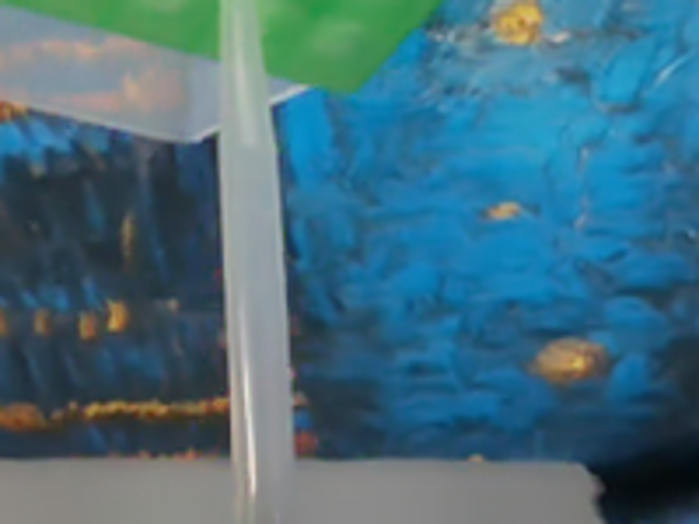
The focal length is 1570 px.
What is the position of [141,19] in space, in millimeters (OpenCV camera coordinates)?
(-37, -43, 276)

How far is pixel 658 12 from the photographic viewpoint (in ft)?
1.649

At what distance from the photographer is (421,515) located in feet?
2.844

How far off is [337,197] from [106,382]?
20.8 centimetres

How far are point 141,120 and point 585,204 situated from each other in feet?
0.877

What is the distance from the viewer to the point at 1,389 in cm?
76.7

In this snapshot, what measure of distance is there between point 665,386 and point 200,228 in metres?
0.265

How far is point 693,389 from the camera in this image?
0.775 meters

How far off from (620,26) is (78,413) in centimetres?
39.4

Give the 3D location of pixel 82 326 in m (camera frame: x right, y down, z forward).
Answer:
(-0.119, 0.029, 0.704)

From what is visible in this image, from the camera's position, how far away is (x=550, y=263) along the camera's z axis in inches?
25.77

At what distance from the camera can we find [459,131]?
1.847ft

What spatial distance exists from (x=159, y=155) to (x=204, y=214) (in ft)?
0.154

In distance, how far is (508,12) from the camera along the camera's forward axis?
501 mm

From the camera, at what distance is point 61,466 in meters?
0.882

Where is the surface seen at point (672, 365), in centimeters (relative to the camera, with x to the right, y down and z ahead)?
(15.1, 4.7, 74.9)

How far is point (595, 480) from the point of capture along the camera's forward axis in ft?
2.850
